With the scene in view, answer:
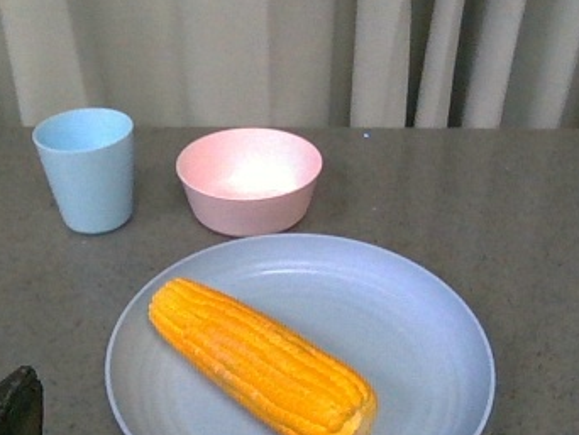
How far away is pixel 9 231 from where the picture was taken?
1.839ft

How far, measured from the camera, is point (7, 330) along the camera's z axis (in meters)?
0.453

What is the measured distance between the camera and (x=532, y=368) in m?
0.432

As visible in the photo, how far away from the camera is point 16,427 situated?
87 mm

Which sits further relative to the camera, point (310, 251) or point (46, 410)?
point (310, 251)

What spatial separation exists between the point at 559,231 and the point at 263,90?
31.9 centimetres

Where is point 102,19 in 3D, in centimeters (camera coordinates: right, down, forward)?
(-19.3, -20.4, 68.9)

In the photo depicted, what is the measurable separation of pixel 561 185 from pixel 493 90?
126 millimetres

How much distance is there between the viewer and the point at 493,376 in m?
0.384

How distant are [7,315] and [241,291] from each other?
0.544 feet

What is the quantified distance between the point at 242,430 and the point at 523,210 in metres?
0.344

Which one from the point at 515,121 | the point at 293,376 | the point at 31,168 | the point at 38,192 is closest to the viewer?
the point at 293,376

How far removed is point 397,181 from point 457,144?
0.369ft

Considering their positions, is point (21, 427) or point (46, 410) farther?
point (46, 410)

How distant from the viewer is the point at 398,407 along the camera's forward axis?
394 mm

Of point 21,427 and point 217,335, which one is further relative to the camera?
point 217,335

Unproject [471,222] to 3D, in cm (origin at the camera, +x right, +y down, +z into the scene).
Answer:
(15.4, 0.5, 58.0)

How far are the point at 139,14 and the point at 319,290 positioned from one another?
0.373m

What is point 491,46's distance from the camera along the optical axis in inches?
26.41

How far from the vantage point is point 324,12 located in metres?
0.672

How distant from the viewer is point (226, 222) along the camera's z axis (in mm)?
541

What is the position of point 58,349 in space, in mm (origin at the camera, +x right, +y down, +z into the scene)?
(-153, 88, 438)

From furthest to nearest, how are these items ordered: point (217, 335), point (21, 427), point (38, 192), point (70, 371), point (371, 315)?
point (38, 192), point (371, 315), point (70, 371), point (217, 335), point (21, 427)
